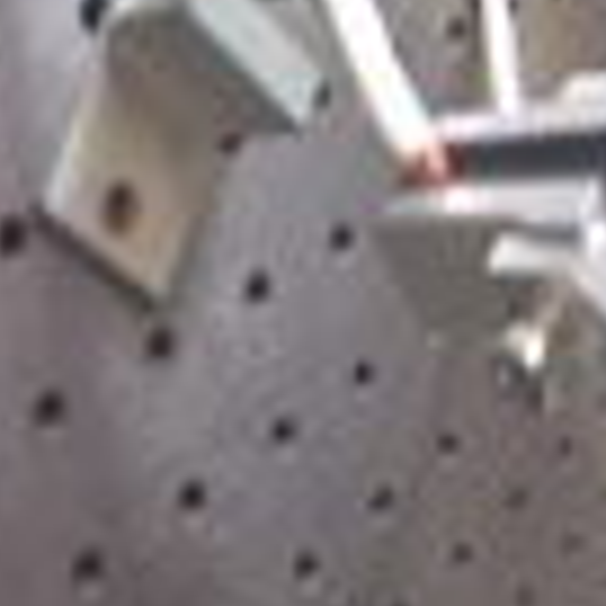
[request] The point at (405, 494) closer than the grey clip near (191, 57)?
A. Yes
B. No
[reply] B. No
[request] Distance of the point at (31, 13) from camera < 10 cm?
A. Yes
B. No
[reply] B. No
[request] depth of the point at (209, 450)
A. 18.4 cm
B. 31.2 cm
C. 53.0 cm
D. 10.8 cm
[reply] A. 18.4 cm
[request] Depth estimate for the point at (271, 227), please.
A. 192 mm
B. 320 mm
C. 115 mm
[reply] A. 192 mm
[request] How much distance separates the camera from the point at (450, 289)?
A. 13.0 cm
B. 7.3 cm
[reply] A. 13.0 cm
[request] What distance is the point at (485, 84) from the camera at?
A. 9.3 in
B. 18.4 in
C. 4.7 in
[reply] A. 9.3 in
